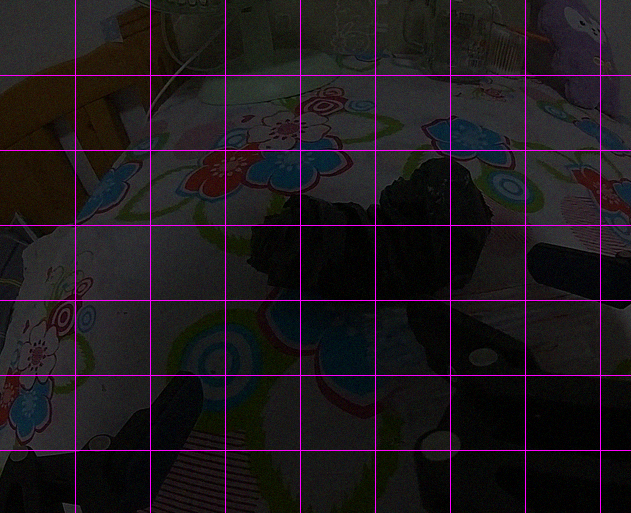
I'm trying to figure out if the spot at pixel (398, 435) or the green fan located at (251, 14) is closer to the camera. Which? The spot at pixel (398, 435) and the green fan located at (251, 14) differ in depth, and the closer of them is the spot at pixel (398, 435).
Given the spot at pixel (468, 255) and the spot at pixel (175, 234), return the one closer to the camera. Between the spot at pixel (468, 255) and the spot at pixel (175, 234), the one that comes first in depth is the spot at pixel (468, 255).
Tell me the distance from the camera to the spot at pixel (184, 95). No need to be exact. The spot at pixel (184, 95) lies at roughly 375 mm from the camera.
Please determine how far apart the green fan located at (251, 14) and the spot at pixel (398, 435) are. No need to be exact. The actual distance between the green fan located at (251, 14) and the spot at pixel (398, 435) is close to 396 mm.
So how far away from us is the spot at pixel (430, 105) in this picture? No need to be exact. The distance from the camera to the spot at pixel (430, 105) comes out to 283 mm.
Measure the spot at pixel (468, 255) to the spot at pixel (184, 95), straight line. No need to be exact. From the spot at pixel (468, 255) to the spot at pixel (184, 95) it is 405 mm.
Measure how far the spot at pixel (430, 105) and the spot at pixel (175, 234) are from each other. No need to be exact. The actual distance between the spot at pixel (430, 105) and the spot at pixel (175, 234) is close to 253 mm.
